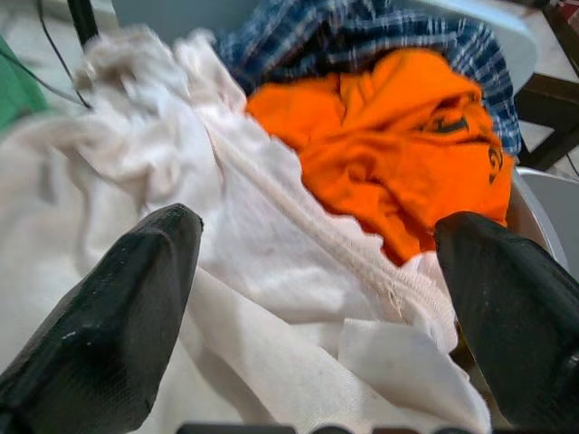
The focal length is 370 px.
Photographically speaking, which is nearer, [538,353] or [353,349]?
[538,353]

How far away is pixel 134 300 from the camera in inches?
2.45

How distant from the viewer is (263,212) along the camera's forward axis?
0.143 m

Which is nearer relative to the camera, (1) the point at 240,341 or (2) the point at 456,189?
(1) the point at 240,341

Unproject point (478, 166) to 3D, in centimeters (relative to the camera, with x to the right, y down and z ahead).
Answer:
(10.4, -2.6, 19.9)

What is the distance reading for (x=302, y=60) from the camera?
0.229 m

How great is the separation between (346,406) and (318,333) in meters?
0.027

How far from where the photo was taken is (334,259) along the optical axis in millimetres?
139

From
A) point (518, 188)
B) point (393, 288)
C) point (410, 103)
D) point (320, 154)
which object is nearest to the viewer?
point (393, 288)

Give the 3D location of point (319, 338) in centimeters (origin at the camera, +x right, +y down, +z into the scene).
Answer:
(1.1, 4.5, 12.9)

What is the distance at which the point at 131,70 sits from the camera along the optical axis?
0.197m

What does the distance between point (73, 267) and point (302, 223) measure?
3.22 inches

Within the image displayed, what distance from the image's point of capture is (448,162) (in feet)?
0.635

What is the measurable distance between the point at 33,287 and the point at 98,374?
0.254 ft

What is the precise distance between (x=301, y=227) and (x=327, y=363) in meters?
0.050

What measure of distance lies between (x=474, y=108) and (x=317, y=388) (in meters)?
0.191

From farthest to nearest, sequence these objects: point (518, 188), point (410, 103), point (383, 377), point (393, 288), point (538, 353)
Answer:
point (518, 188) → point (410, 103) → point (393, 288) → point (383, 377) → point (538, 353)

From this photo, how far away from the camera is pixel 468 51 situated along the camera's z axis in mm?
274

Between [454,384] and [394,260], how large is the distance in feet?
0.207

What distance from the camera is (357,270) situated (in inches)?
5.43

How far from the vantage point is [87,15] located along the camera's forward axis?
0.656m

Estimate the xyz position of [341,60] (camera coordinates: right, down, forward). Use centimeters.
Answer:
(3.4, -10.2, 24.0)

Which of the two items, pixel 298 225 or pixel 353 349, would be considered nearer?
pixel 353 349
